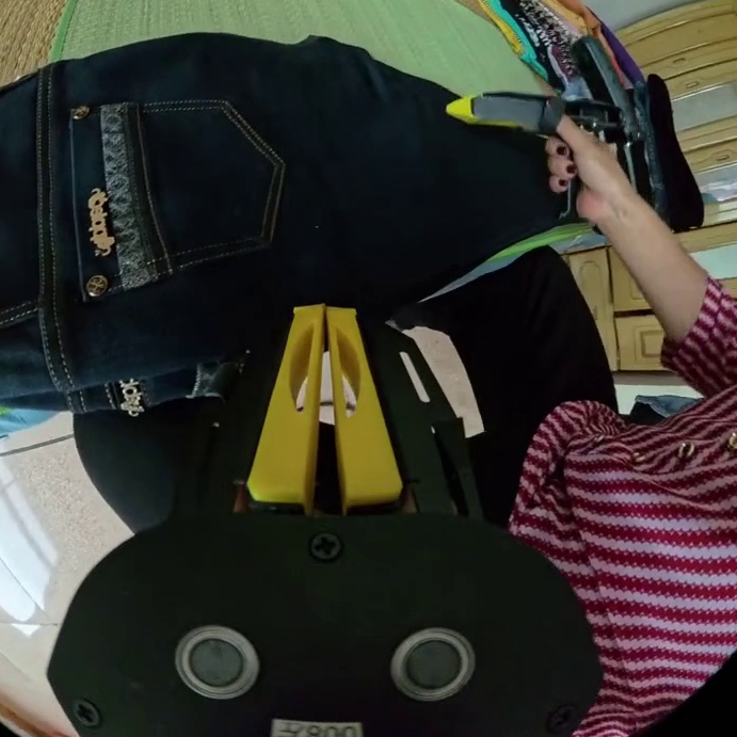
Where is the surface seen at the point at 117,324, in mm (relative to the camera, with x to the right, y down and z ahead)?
(-127, -18, 117)

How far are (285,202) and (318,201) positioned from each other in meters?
0.030

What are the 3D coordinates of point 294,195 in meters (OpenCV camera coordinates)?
(-0.053, -0.128, 0.194)

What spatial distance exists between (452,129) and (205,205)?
0.317 meters

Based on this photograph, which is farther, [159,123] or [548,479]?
[548,479]

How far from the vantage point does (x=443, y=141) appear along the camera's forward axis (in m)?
0.285

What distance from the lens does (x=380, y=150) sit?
24.2 cm

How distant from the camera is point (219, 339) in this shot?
151 millimetres

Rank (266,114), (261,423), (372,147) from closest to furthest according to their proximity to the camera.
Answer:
(261,423)
(266,114)
(372,147)

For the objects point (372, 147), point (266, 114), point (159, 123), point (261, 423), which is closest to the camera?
point (261, 423)

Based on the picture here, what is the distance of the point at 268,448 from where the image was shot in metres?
0.072

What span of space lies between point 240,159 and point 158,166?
0.061m

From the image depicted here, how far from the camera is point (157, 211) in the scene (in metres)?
0.132

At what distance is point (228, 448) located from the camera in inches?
2.75

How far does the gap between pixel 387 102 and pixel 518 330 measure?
358 mm

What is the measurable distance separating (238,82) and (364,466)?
0.911ft

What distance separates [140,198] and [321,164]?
147 mm

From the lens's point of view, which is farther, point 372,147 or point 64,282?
point 372,147

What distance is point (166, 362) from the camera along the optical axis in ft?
0.437

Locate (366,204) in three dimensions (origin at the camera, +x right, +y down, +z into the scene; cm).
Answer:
(0.1, -14.1, 23.5)

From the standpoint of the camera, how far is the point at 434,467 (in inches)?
2.88

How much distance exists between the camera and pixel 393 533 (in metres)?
0.055

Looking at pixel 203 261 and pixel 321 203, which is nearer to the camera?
pixel 203 261
